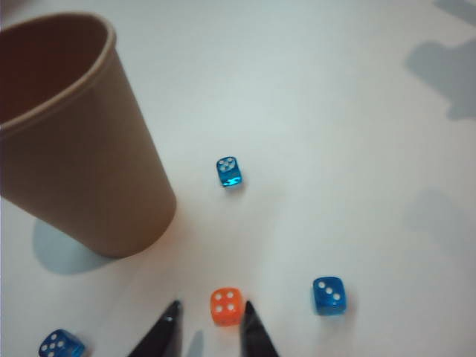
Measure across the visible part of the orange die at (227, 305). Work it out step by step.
Real size ≈ 1.5 cm
Opposite edges: (227, 287), (227, 326)
Size in the image = 326 - 287 = 39 px
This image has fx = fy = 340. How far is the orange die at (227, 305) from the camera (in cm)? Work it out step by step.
Depth = focal length × real size / size in the image = 340 × 1.5 / 39 = 13.1 cm
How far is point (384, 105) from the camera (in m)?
0.20
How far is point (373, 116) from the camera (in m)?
0.20
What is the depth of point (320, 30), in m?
0.26
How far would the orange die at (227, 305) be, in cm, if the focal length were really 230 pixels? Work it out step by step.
Depth = focal length × real size / size in the image = 230 × 1.5 / 39 = 8.8 cm
